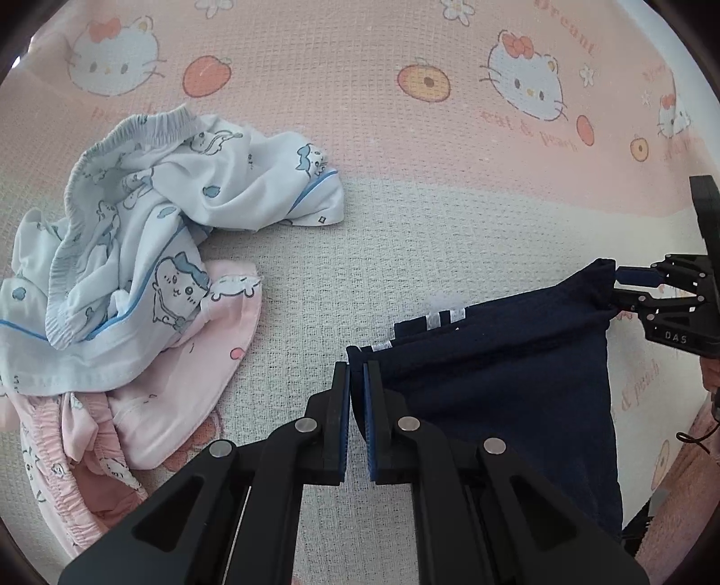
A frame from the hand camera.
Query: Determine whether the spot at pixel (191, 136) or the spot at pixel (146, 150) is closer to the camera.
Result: spot at pixel (146, 150)
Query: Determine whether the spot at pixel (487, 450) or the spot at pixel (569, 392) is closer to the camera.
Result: spot at pixel (487, 450)
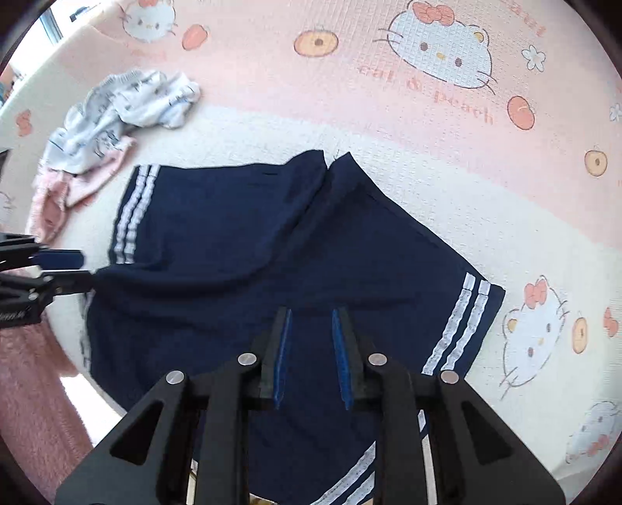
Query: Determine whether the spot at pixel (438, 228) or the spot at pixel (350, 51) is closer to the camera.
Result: spot at pixel (438, 228)
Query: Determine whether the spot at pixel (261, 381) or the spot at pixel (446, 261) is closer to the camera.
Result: spot at pixel (261, 381)
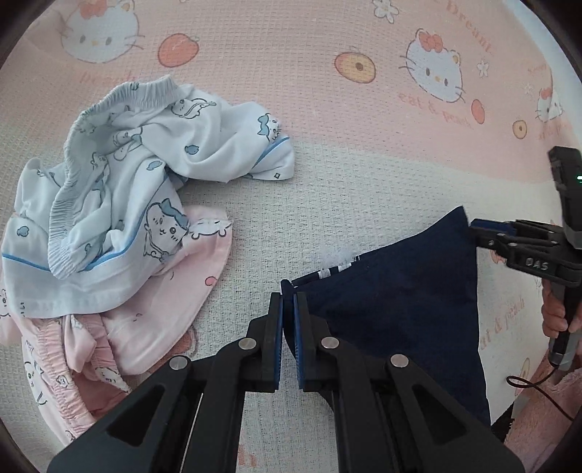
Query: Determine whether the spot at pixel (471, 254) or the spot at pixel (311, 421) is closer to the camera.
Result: spot at pixel (311, 421)
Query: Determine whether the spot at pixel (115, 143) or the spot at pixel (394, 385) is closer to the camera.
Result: spot at pixel (394, 385)
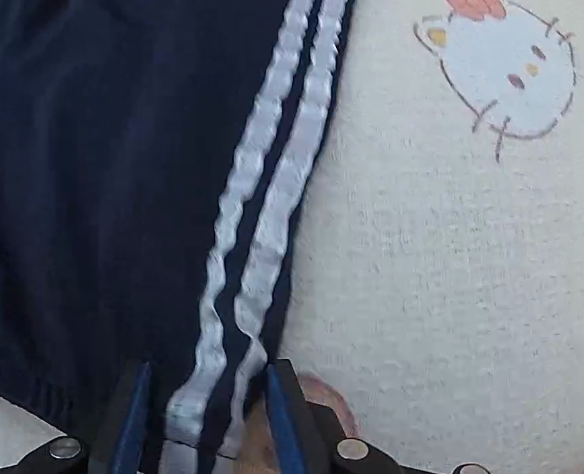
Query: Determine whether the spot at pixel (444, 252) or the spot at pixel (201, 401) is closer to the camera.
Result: spot at pixel (201, 401)
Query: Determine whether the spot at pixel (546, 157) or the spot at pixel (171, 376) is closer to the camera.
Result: spot at pixel (171, 376)
